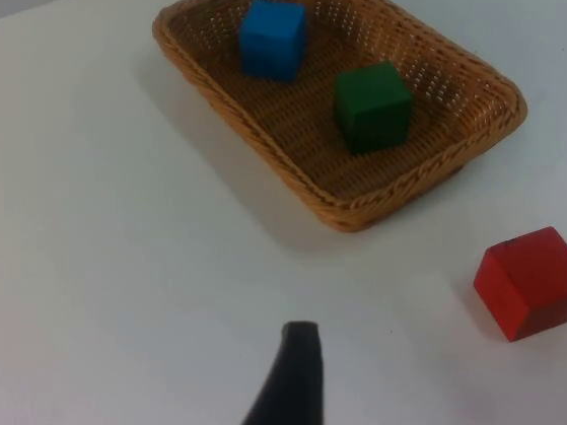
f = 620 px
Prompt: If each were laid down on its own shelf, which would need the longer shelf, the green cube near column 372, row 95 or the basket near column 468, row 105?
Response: The basket.

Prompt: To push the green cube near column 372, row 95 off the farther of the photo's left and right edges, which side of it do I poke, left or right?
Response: Right.

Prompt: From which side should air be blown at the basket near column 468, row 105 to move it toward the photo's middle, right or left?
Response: Right.

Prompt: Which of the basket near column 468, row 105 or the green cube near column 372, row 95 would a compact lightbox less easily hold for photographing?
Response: The basket.

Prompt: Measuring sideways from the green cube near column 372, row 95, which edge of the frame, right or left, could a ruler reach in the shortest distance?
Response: Right.

